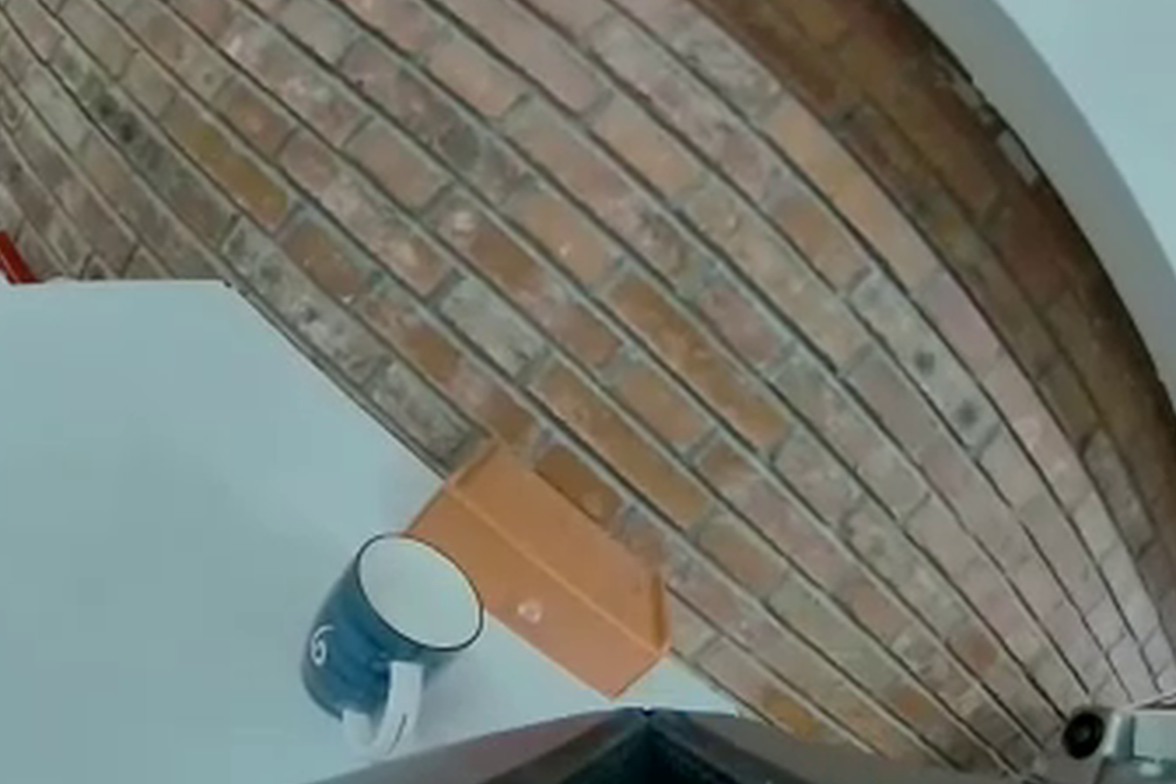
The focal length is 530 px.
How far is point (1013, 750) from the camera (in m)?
0.673
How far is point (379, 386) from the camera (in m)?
0.516
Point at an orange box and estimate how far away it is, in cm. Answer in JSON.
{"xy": [533, 554], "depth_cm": 42.0}
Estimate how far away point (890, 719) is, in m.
0.639
